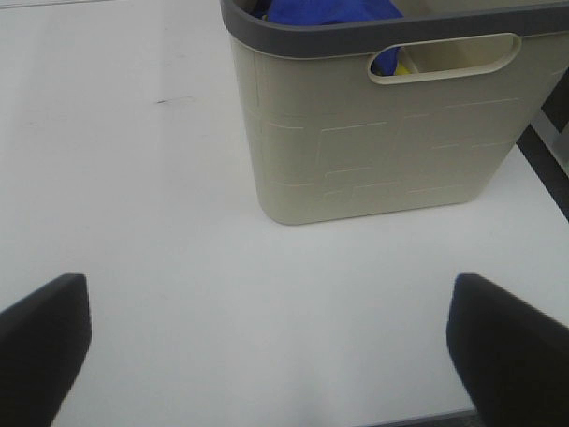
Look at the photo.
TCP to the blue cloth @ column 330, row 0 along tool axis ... 43 centimetres
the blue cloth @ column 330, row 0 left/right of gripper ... right
